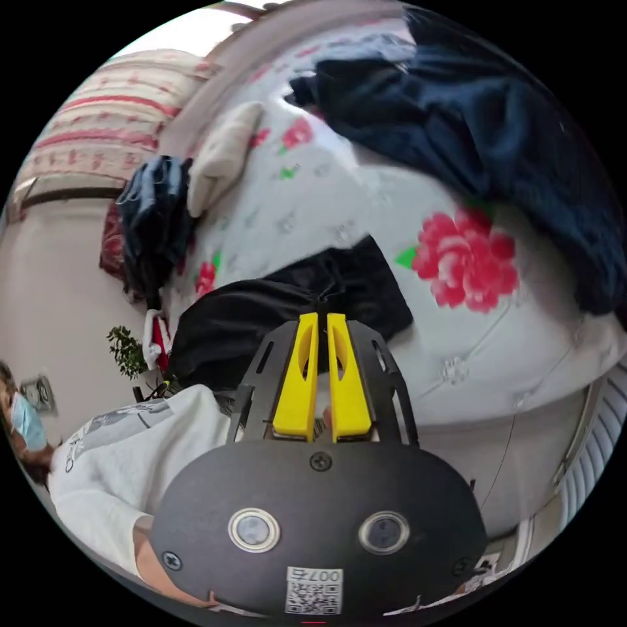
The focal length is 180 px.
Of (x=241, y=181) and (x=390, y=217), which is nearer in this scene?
(x=390, y=217)

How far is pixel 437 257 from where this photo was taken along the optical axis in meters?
0.189

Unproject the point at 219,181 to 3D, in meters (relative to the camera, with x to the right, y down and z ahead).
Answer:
(-0.277, -0.400, 0.402)

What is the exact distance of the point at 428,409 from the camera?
19.7cm

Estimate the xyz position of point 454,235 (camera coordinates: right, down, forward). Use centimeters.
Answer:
(17.2, -10.3, 17.3)

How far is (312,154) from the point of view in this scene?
0.279 m

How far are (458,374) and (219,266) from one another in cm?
58.1

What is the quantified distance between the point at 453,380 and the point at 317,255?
10.25 inches

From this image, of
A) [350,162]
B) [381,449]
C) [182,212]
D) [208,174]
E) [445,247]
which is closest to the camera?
[381,449]

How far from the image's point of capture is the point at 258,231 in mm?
368

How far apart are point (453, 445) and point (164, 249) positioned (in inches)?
41.96

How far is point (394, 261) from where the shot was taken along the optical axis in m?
0.220

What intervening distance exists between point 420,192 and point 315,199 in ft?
0.575

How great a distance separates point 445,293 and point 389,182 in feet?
0.576

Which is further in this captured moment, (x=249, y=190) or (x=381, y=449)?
(x=249, y=190)

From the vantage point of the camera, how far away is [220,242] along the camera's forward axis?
475mm

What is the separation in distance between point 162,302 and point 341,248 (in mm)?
1373

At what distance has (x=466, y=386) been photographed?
0.170 m

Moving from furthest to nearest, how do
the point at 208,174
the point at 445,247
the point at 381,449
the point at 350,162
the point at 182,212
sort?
the point at 182,212 → the point at 208,174 → the point at 350,162 → the point at 445,247 → the point at 381,449

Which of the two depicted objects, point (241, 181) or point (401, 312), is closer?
point (401, 312)

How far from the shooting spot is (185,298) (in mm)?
693

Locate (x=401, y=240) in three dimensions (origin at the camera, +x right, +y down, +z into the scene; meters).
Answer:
(0.114, -0.103, 0.212)

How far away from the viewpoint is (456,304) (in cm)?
18.0
